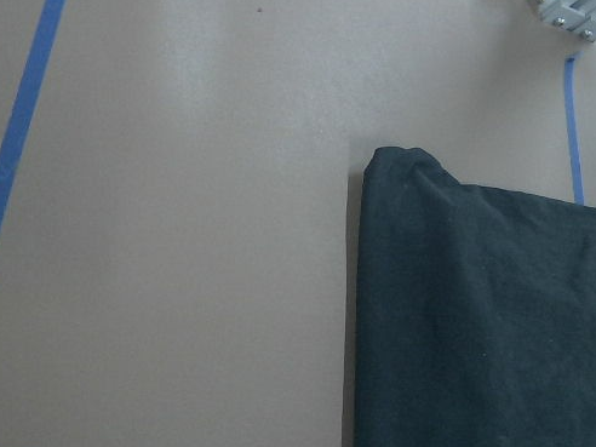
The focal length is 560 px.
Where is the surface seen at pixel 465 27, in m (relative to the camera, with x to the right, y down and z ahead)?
(0.135, -0.158, 0.450)

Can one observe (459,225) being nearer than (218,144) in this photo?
No

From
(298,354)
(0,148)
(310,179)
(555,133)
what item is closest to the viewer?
(0,148)

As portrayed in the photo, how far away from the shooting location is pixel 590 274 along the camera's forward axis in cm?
42.1

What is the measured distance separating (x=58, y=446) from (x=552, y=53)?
47.0 cm

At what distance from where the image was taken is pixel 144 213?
0.997 ft

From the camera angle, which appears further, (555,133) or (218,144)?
(555,133)

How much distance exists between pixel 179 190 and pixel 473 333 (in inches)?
7.72

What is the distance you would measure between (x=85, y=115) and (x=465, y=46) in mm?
296

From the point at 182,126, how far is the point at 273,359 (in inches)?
5.61

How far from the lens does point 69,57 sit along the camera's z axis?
1.020 ft

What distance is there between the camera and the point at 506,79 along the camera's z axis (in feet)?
1.485

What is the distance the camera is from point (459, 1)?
45.6 cm

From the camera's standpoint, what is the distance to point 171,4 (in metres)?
0.347

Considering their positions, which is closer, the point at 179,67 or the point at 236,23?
the point at 179,67

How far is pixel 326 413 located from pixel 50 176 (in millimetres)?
195

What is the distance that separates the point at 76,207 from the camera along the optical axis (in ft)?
0.954

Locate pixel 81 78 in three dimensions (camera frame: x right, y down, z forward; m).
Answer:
(-0.120, -0.081, 0.311)

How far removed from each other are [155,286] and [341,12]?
23.7cm

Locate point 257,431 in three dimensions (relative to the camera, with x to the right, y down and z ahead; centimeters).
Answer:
(-2.1, 10.8, 29.6)

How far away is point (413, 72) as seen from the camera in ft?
1.358

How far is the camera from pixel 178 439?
28.0cm

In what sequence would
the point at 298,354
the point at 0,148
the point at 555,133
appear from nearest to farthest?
the point at 0,148
the point at 298,354
the point at 555,133
